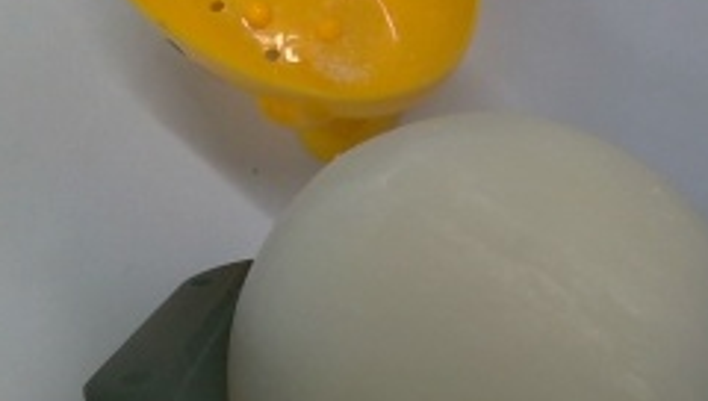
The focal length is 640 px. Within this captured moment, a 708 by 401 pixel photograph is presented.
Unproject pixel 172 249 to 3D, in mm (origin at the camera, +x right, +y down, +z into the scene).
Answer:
(-53, 15, 197)

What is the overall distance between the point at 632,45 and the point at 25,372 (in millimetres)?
206

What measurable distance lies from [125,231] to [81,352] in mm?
37

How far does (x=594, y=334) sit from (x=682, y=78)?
0.507 ft

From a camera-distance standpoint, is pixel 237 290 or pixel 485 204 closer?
pixel 485 204

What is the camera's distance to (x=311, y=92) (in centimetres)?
14.5

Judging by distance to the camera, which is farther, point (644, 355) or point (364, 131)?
point (364, 131)

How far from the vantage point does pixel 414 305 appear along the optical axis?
0.068 m

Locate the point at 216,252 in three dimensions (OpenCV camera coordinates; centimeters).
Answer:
(-4.0, 1.6, 19.5)

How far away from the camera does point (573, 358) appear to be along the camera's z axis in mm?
64

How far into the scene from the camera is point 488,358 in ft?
0.215

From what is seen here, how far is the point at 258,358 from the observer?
7.6cm

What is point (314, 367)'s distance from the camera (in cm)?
7.1

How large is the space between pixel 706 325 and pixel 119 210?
176 mm

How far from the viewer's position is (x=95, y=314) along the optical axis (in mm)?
194

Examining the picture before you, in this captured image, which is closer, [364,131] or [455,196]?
[455,196]

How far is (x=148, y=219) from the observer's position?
0.201m

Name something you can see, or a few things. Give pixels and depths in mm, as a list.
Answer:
- cream ball (491, 364): 65 mm
- orange bowl (284, 1): 166 mm
